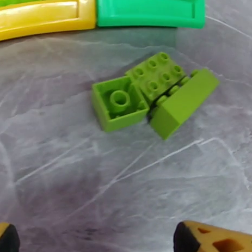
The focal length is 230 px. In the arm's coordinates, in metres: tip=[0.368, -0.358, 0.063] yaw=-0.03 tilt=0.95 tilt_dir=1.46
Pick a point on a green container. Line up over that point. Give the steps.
Green container: at (147, 14)
Going straight down, the gripper lands at: (90, 232)
Error right in the picture ≈ 0.047 m
Error up in the picture ≈ 0.177 m
Picture right, in the arm's axes = (cos(yaw), sin(yaw)) = (cos(-0.03), sin(-0.03)) = (1.000, -0.030)
Picture up, in the arm's axes = (-sin(yaw), cos(yaw)) = (0.030, 1.000)
Move = error right × picture right + error up × picture up = 0.047 × (1.000, -0.030) + 0.177 × (0.030, 1.000) = (0.052, 0.176) m
Goal = tip + move = (0.368, -0.358) + (0.052, 0.176) = (0.420, -0.182) m
Distance to move = √(0.052² + 0.176²) = 0.184 m
Lined up to begin with (within 0.02 m)? 0.184 ≥ 0.02, so no
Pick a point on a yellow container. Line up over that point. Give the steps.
Yellow container: at (28, 17)
Going straight down, the gripper lands at: (90, 232)
Error right in the picture ≈ -0.059 m
Error up in the picture ≈ 0.156 m
Picture right, in the arm's axes = (cos(yaw), sin(yaw)) = (cos(-0.03), sin(-0.03)) = (1.000, -0.030)
Picture up, in the arm's axes = (-sin(yaw), cos(yaw)) = (0.030, 1.000)
Move = error right × picture right + error up × picture up = -0.059 × (1.000, -0.030) + 0.156 × (0.030, 1.000) = (-0.054, 0.158) m
Goal = tip + move = (0.368, -0.358) + (-0.054, 0.158) = (0.314, -0.200) m
Distance to move = √((-0.054)² + 0.158²) = 0.167 m
Lined up to begin with (within 0.02 m)? 0.167 ≥ 0.02, so no
